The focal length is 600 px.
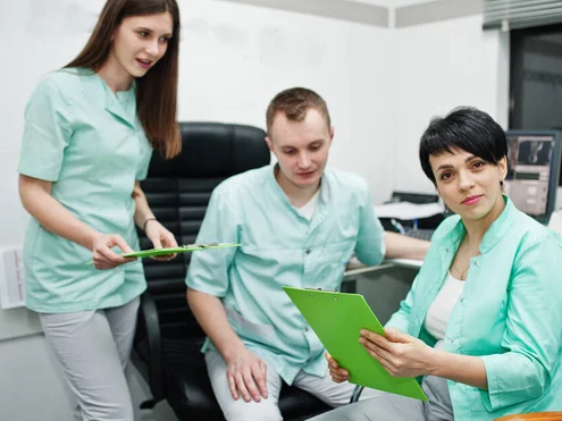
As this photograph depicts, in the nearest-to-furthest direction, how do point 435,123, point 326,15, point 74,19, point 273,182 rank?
point 435,123 < point 273,182 < point 74,19 < point 326,15

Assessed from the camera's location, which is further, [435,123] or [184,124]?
[184,124]

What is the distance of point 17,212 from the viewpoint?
6.64ft

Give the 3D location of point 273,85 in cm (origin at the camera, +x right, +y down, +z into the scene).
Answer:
(-4, -56, 265)

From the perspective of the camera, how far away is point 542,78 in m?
2.70

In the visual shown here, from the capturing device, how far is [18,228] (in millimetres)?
2028

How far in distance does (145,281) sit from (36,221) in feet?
1.49

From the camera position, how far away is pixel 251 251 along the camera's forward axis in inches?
68.0

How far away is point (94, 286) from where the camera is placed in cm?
159

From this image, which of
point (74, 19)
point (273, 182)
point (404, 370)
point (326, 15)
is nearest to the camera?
point (404, 370)

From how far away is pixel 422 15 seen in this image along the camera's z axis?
2.95m

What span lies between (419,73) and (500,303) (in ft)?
6.61

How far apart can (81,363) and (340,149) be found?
5.86 ft

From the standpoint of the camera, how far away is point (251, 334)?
171cm

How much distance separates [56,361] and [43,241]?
2.56 feet

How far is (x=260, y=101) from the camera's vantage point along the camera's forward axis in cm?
262

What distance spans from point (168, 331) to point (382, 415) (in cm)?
93

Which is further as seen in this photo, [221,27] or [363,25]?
[363,25]

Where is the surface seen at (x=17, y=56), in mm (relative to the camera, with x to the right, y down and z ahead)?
(-868, -509, 1975)

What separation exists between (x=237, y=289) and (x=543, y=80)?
182 centimetres

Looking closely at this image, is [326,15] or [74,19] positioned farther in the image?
[326,15]

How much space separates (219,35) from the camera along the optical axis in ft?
8.01

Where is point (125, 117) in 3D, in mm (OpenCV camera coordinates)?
(-429, -257, 1649)
